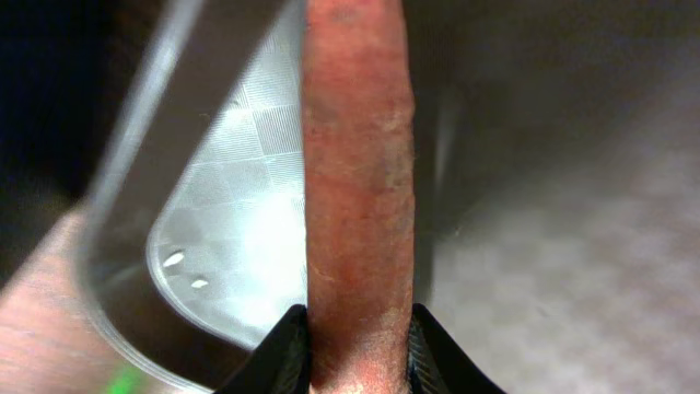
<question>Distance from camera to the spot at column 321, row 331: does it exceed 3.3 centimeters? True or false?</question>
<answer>true</answer>
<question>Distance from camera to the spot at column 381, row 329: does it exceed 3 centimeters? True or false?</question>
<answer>true</answer>
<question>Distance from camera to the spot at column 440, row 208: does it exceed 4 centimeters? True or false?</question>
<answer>true</answer>
